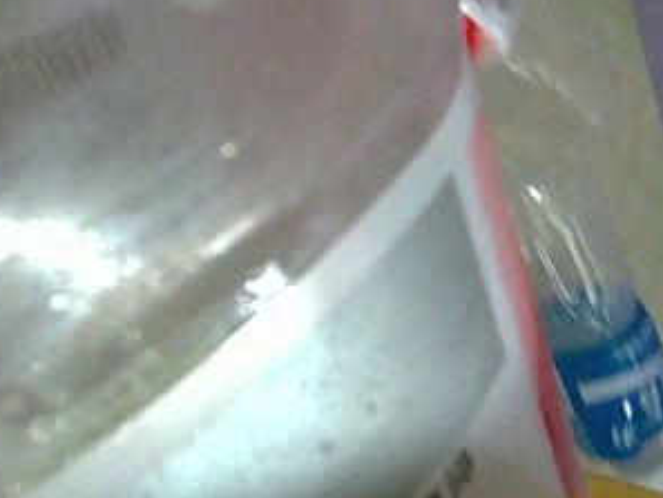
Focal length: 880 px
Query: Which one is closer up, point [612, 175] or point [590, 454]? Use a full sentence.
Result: Weighing point [612, 175] against point [590, 454] for camera distance, the nearer is point [590, 454].
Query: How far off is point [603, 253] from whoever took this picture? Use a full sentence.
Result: Point [603, 253] lies at roughly 43.1 centimeters from the camera.
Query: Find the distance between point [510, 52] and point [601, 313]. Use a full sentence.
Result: Point [510, 52] and point [601, 313] sit about 13.3 centimeters from each other.
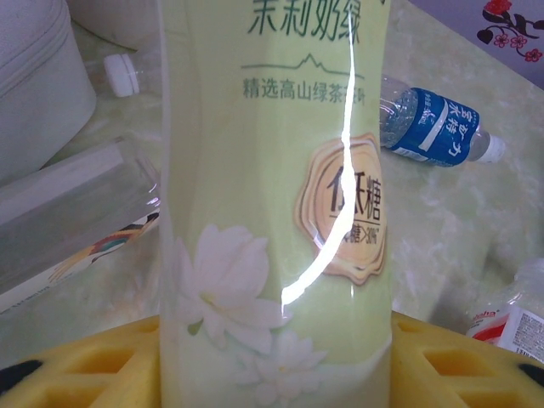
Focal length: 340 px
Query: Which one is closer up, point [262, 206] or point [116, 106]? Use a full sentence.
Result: Weighing point [262, 206] against point [116, 106] for camera distance, the nearer is point [262, 206].
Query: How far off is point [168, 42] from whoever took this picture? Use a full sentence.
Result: Point [168, 42] lies at roughly 6.7 centimeters from the camera.
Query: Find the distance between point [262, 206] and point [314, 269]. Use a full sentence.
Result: Point [262, 206] and point [314, 269] sit about 1.6 centimeters from each other.
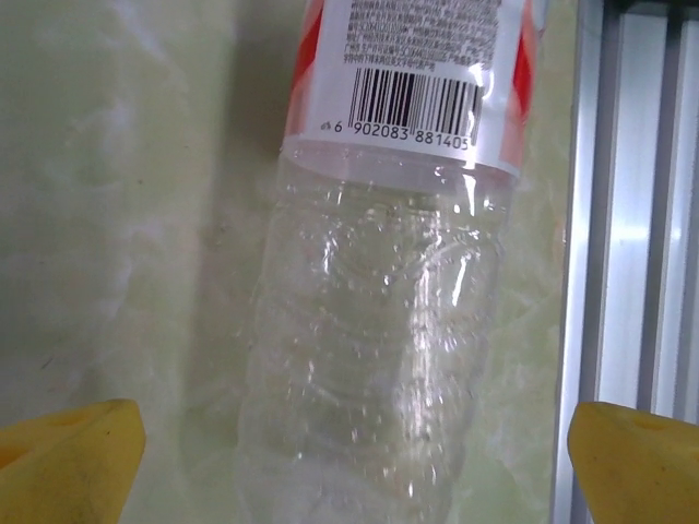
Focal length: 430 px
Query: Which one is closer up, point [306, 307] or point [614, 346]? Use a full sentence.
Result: Weighing point [306, 307] against point [614, 346] for camera distance, the nearer is point [306, 307].
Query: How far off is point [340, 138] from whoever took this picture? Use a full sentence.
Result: Point [340, 138] lies at roughly 9.6 centimeters from the camera.
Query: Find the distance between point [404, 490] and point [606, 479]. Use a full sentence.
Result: Point [404, 490] and point [606, 479] sit about 10.5 centimeters from each other.
